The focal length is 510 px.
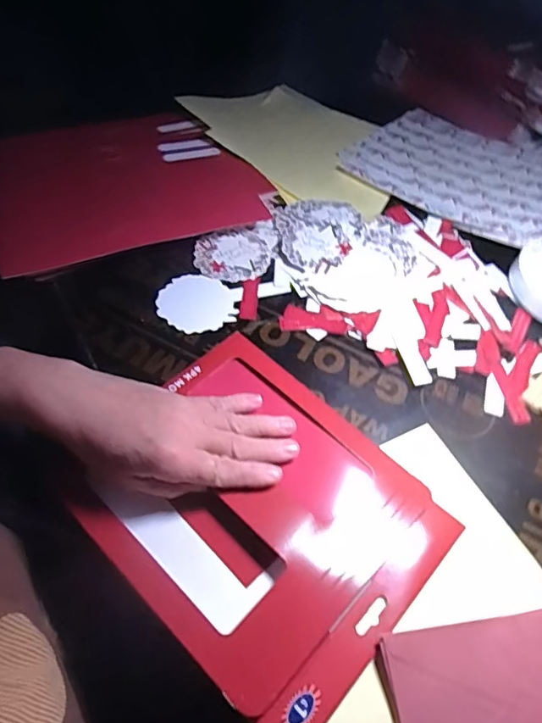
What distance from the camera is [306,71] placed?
0.726 meters

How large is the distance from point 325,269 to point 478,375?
0.562 ft

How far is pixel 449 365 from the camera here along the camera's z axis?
45.7 centimetres

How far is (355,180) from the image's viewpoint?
0.613m

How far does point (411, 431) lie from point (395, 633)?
6.03 inches

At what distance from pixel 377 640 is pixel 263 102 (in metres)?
0.647

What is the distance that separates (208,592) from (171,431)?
0.339 feet

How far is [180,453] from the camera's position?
321 mm

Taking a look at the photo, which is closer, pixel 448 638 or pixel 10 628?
pixel 10 628

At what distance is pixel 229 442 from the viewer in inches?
13.86

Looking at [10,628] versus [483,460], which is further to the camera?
[483,460]

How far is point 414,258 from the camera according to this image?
1.736ft

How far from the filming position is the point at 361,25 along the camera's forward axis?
2.252 ft

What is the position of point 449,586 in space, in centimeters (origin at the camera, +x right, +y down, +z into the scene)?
(11.8, 15.0, 34.0)

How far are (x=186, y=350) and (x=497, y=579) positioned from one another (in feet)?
0.949

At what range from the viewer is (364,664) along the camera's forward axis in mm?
305

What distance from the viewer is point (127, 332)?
0.433m

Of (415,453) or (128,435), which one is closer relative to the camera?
(128,435)

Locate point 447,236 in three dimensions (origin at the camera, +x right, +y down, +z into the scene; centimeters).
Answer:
(19.0, -13.4, 55.9)

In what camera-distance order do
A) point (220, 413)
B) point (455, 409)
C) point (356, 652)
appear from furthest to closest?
point (455, 409) > point (220, 413) > point (356, 652)

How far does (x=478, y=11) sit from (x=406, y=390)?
58.8 centimetres

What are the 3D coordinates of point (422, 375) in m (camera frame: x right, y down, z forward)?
(0.128, 0.012, 0.438)

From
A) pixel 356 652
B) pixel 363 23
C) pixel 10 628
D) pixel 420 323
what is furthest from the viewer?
pixel 363 23
